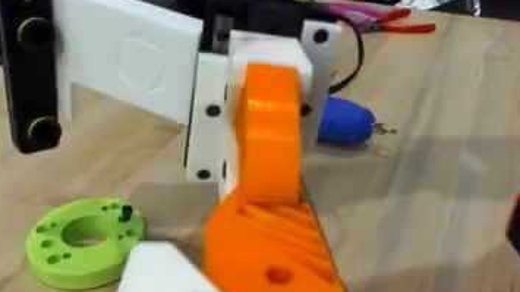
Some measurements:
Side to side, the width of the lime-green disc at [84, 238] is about 3.2 inches.
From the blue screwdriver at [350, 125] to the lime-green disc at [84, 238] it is 10.4 inches.
